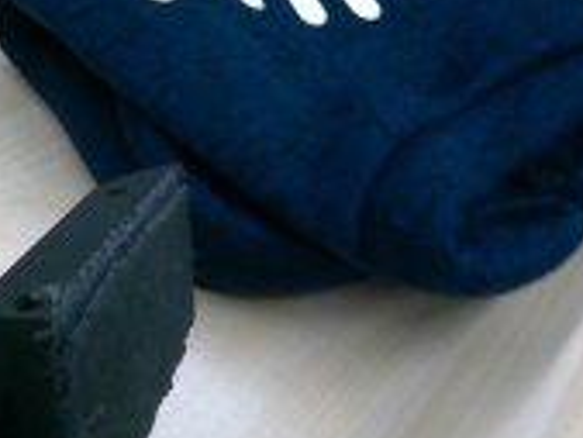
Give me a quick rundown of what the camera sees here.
A dark blue piece of fabric with some white markings near the top edge of the frame is bunched up on a pale, wood-look surface. A dark, rough-edged gripper finger comes in from the lower left. The image is a bit blurry.

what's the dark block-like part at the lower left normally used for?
Gripping objects

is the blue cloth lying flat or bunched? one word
Bunched

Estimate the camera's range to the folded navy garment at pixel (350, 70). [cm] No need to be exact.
around 22 cm

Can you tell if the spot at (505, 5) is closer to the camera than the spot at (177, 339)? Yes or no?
no

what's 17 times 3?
51

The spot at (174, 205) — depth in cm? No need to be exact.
around 9 cm

